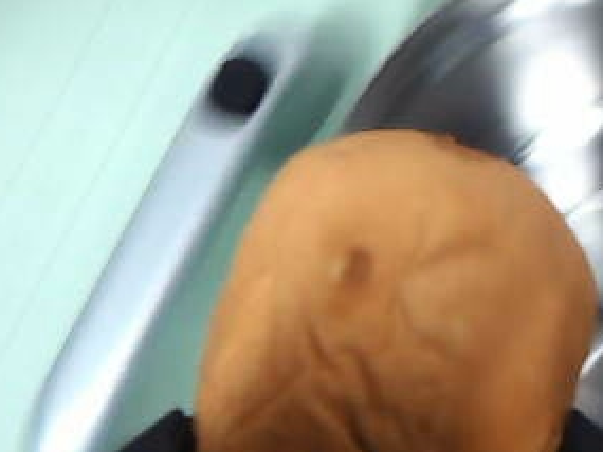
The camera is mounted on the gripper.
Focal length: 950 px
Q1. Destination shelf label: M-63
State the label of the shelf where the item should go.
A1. The item should go to the shelf labelled M-63.

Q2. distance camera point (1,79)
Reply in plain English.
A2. The estimated depth of point (1,79) from the camera is 316 mm.

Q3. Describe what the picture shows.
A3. A rounded, wrinkled orange-brown object is seen up close in front of a shiny metal item, with a blurry silvery bar with a dark hole near its end lying on a pale green surface.

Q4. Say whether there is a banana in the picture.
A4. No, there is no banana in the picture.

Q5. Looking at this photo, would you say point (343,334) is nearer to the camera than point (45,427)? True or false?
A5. True

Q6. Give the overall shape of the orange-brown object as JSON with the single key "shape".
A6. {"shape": "rounded"}

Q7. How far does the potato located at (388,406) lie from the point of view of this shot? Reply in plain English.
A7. The potato located at (388,406) has a depth from the camera of 101 mm.

